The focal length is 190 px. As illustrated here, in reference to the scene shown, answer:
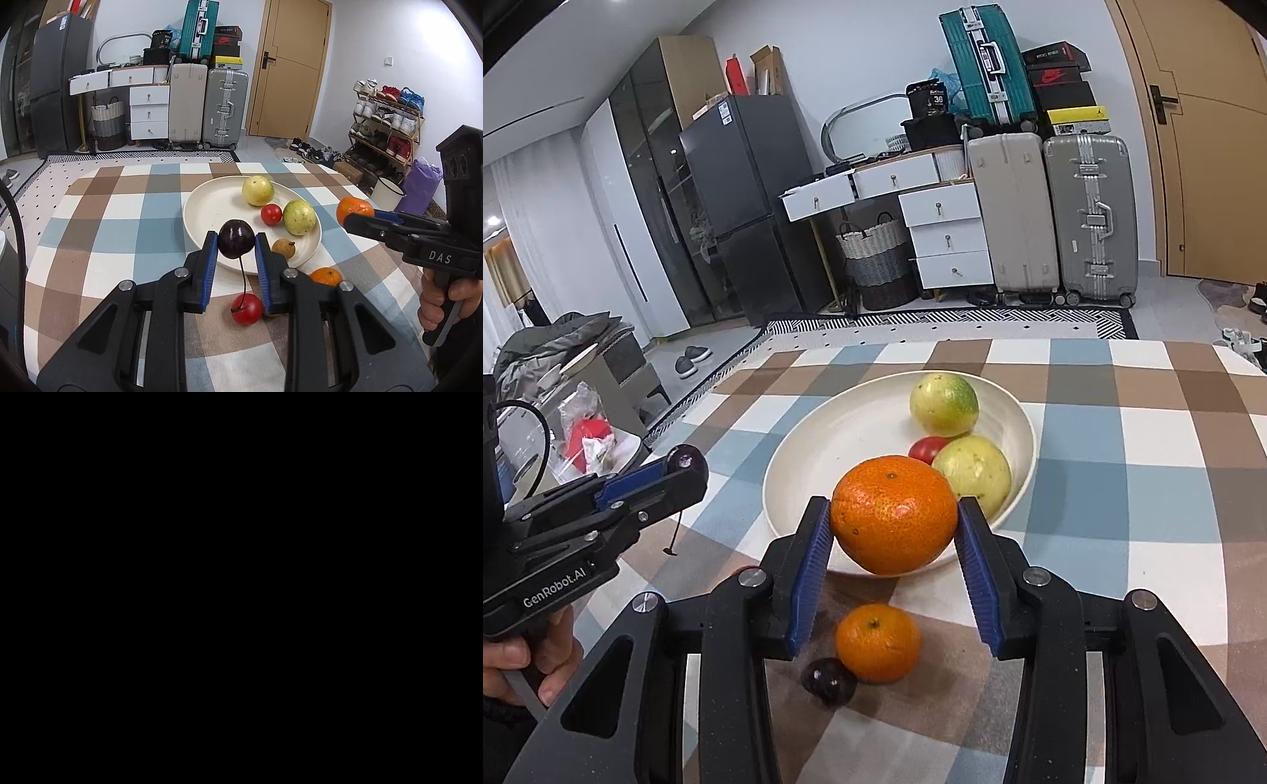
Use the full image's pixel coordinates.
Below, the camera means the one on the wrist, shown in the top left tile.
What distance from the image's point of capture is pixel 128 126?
1658 millimetres

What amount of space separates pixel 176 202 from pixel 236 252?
0.23 metres

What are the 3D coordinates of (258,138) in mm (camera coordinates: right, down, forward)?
(291, -685, 2408)

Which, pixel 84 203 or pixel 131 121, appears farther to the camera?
pixel 131 121

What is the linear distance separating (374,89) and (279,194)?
5.697 ft

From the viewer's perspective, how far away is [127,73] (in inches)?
47.76

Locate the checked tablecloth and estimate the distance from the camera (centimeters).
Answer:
[105, 226], 24.2 centimeters

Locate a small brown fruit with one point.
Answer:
[283, 248]

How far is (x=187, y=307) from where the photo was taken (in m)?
0.07

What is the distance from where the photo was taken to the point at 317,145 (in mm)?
2473

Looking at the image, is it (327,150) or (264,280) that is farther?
(327,150)

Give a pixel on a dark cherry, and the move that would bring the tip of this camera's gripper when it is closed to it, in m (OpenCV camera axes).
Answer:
(236, 241), offset (0.000, 0.001, -0.008)

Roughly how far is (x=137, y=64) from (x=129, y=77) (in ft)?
1.03

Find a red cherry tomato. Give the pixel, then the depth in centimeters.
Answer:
[246, 308], 15.8 centimeters

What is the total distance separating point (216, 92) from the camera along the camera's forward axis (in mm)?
1539

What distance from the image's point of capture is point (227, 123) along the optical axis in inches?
68.20

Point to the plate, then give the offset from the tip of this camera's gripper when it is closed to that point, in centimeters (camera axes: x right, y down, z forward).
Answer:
(211, 211), offset (-4.2, 0.3, 18.1)

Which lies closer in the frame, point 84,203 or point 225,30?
point 84,203

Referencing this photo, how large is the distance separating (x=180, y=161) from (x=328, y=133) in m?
2.00

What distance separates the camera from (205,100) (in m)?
1.59

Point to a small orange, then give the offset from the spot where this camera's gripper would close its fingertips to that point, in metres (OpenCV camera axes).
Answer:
(326, 276), offset (0.109, 0.071, 0.058)

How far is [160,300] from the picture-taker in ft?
0.19

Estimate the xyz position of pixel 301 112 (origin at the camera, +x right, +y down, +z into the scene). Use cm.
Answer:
(93.0, -111.7, 242.1)
